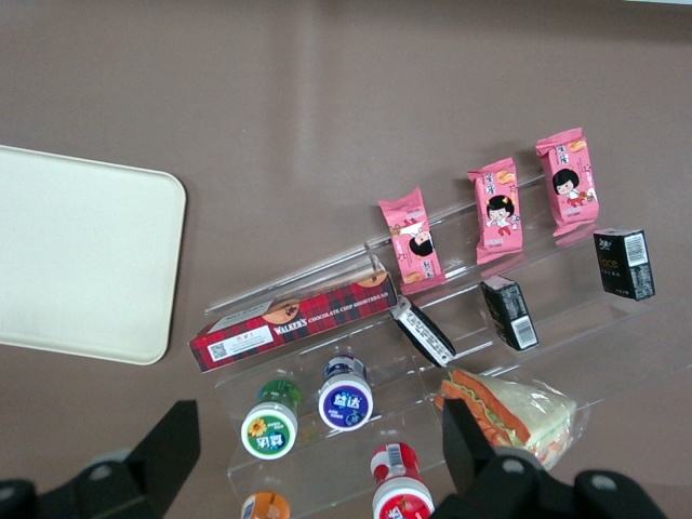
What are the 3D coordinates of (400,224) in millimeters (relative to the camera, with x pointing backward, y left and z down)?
(-502, -60, -43)

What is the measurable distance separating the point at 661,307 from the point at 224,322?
0.596 metres

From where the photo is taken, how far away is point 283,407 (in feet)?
1.396

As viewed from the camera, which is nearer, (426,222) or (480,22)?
(426,222)

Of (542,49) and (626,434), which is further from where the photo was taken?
(626,434)

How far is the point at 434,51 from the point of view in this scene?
54.9 centimetres

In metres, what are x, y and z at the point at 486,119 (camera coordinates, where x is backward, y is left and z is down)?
(-0.557, -0.182, -0.189)

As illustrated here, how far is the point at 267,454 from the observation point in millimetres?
419

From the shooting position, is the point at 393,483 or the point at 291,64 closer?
the point at 393,483

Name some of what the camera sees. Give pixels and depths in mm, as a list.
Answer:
- long red tartan biscuit box (291,322): 465 mm
- sandwich (517,409): 363 mm

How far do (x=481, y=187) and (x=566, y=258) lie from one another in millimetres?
180

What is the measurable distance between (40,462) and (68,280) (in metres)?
0.267

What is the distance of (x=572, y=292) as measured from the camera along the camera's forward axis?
22.68 inches

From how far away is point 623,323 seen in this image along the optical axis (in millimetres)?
577

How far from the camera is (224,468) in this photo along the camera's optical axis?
595mm

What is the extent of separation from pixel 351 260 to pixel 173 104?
31.5 centimetres

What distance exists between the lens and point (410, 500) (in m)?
0.360

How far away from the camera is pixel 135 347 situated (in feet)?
1.882
